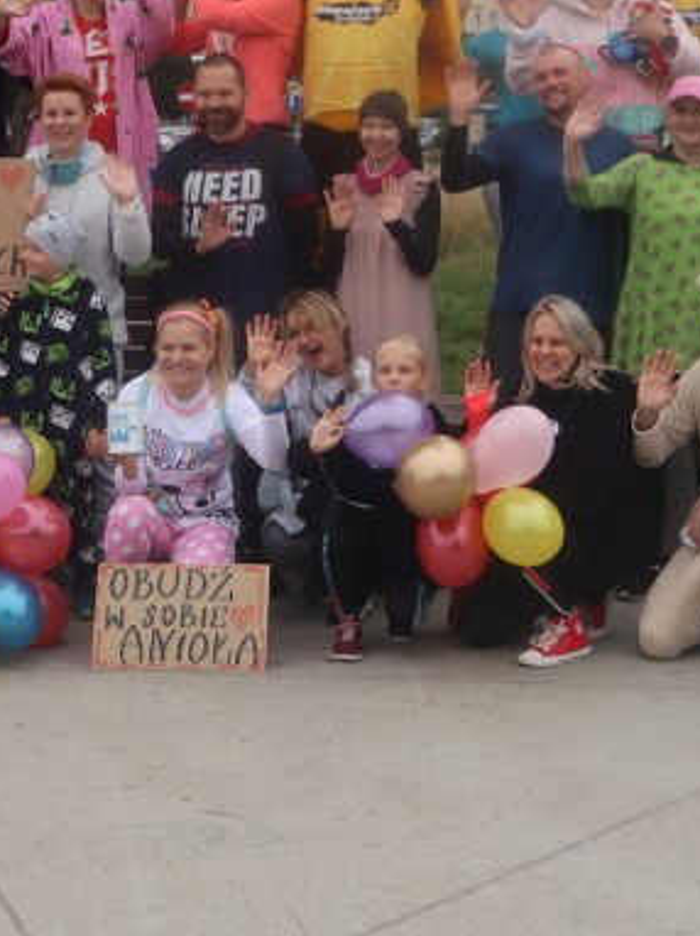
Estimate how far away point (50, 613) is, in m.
5.691
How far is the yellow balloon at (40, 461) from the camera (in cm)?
572.7
